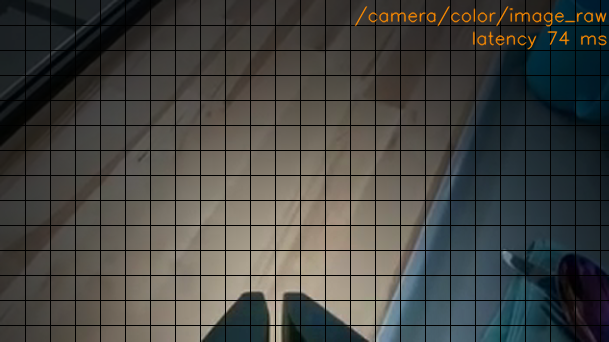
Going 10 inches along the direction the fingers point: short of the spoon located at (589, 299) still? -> no
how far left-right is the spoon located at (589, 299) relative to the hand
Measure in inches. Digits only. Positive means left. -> -8.3
